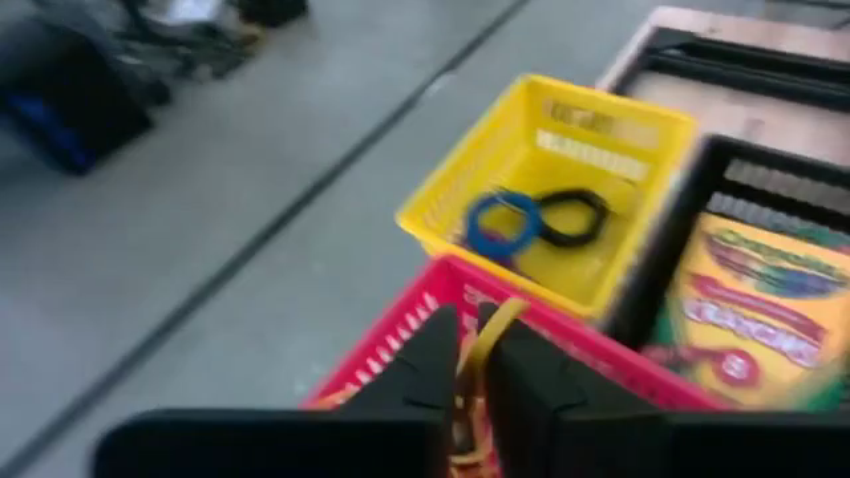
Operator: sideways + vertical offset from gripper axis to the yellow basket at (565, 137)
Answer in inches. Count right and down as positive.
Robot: [3.3, -0.9]
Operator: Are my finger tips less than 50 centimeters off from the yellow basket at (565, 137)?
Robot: Yes.
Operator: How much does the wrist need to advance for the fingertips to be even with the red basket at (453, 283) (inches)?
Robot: 3.7
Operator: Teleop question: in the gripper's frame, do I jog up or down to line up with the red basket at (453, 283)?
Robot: down
